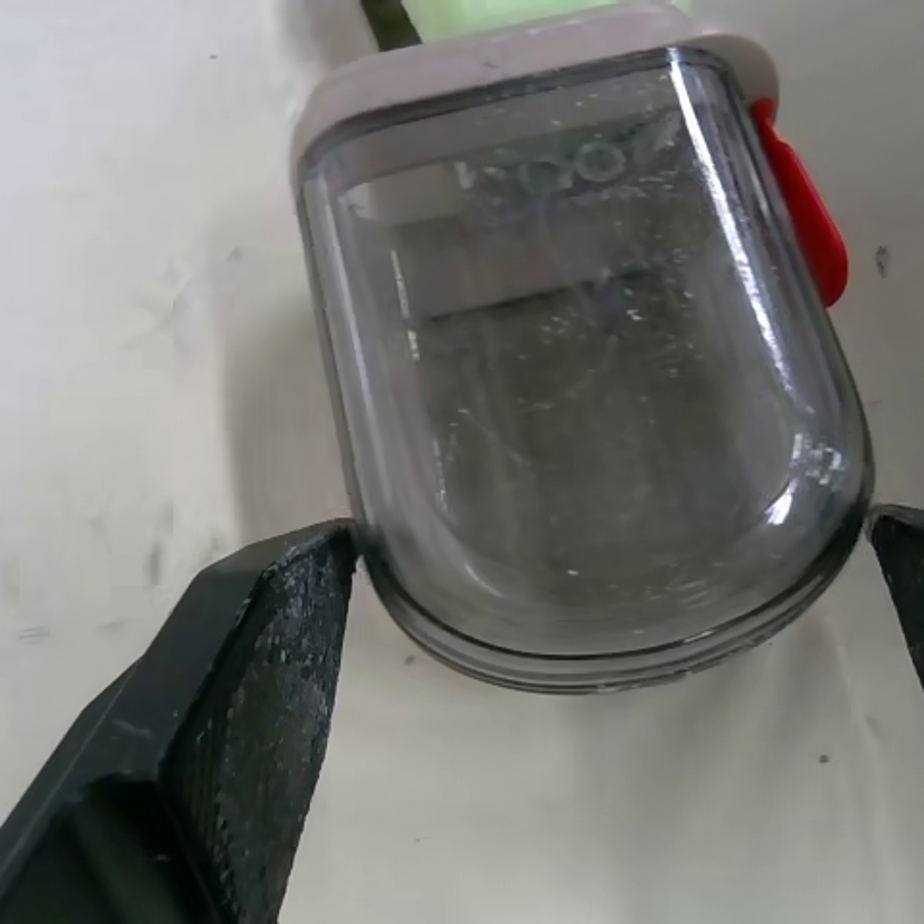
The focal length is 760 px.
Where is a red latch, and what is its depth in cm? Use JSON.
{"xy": [819, 235], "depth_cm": 10.7}
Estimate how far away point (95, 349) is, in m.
0.142
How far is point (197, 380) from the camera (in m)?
0.136
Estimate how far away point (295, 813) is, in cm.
7.8
